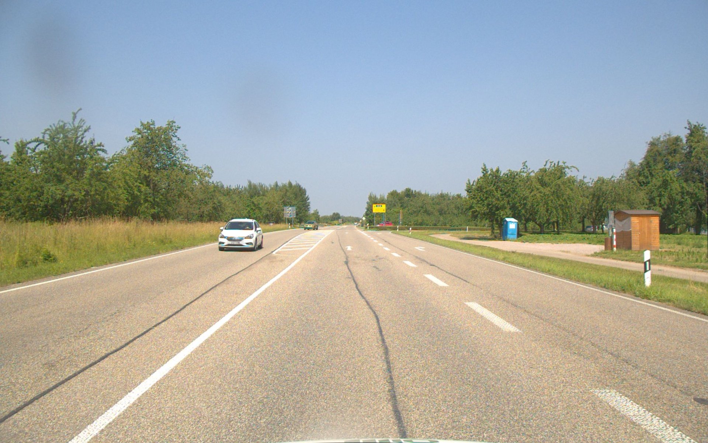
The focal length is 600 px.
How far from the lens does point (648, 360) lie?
21.8 ft

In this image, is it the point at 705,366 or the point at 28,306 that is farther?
the point at 28,306

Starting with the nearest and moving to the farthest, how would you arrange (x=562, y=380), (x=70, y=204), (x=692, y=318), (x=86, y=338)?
(x=562, y=380), (x=86, y=338), (x=692, y=318), (x=70, y=204)

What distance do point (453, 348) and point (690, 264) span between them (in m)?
21.7

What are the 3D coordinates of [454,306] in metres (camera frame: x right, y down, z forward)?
(1.71, 1.52, 10.73)

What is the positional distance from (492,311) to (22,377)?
710cm

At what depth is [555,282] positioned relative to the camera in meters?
15.3

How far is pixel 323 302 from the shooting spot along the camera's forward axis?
1107 cm

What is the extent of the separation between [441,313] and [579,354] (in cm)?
313

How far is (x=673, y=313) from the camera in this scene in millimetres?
10230

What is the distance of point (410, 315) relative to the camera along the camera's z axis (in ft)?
31.8

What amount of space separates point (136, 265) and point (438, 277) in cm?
965

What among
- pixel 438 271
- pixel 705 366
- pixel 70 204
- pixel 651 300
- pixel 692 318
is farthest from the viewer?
pixel 70 204

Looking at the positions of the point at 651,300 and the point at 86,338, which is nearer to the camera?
the point at 86,338

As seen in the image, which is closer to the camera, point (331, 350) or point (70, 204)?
point (331, 350)

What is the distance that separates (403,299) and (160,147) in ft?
163

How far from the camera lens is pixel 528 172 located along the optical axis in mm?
68072

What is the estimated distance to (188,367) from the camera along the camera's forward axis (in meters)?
6.09

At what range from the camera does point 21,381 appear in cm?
557

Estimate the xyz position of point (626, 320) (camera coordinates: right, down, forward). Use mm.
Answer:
(4193, 1536, 9363)

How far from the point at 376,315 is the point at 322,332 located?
158 cm

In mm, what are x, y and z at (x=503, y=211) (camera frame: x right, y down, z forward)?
(15337, -652, 63762)

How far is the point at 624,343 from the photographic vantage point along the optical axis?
25.0 ft
